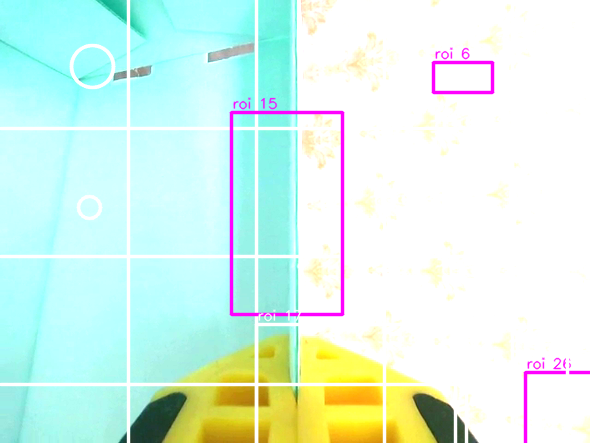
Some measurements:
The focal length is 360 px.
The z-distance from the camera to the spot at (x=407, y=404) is 6 centimeters.
